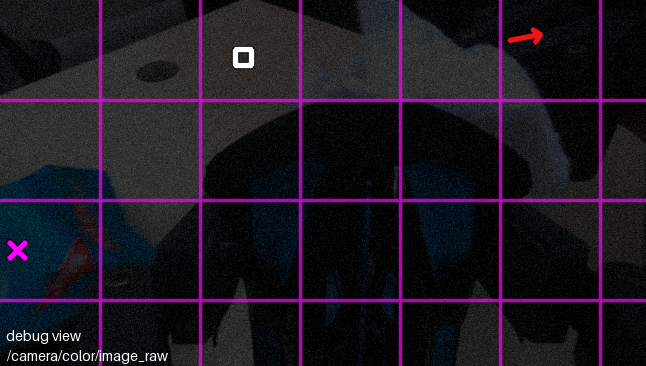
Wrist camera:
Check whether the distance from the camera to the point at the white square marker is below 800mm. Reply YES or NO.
YES
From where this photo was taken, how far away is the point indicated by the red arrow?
Maybe 122mm.
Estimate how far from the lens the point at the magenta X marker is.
160mm or so.
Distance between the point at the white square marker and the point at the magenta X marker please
approx 341mm
